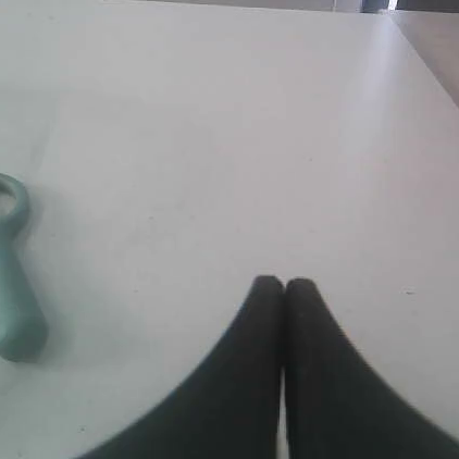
* **the peeler at (7,269) offset left or right of the fingertips:** left 15.7 cm
* **remaining TCP advance to the peeler at (7,269):** 16.9 cm
